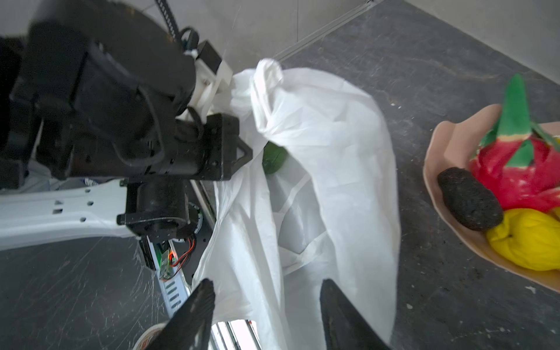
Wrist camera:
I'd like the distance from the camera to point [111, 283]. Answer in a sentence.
The distance from the camera to point [111, 283] comes out to 35.1 cm.
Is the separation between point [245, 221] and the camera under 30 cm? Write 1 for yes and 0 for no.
1
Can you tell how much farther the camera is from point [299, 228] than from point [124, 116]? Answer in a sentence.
The offset in depth of point [299, 228] relative to point [124, 116] is 23.6 cm.
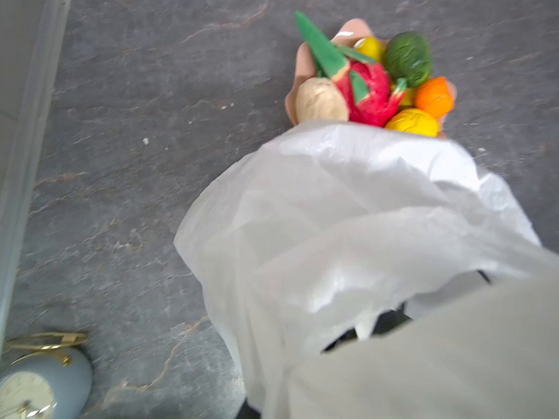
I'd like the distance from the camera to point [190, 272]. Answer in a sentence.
The distance from the camera to point [190, 272] comes out to 34.3 cm.
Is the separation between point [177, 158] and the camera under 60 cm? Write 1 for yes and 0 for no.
1
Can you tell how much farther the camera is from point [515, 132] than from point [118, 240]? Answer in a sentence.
The offset in depth of point [515, 132] relative to point [118, 240] is 5.9 cm.
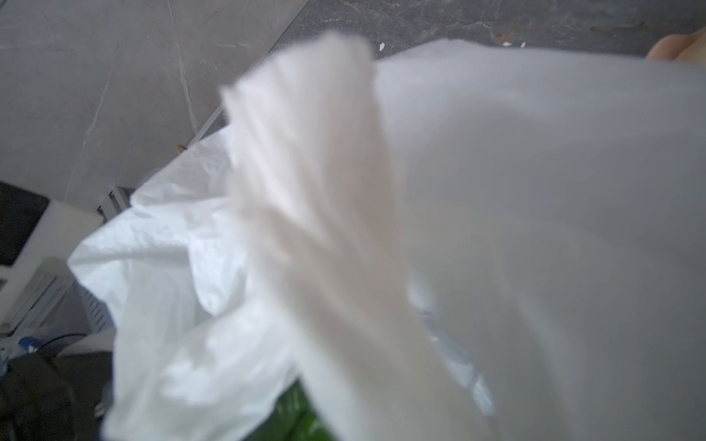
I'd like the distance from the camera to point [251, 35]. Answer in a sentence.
The distance from the camera to point [251, 35] comes out to 41.1 cm.
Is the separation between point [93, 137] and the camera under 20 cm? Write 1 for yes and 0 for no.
0
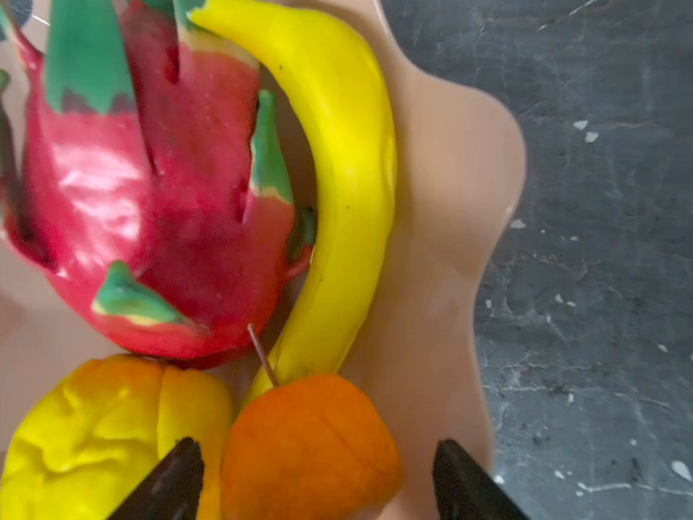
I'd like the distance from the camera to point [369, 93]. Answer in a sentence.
The distance from the camera to point [369, 93] comes out to 10.9 cm.
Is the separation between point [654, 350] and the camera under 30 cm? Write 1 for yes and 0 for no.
1
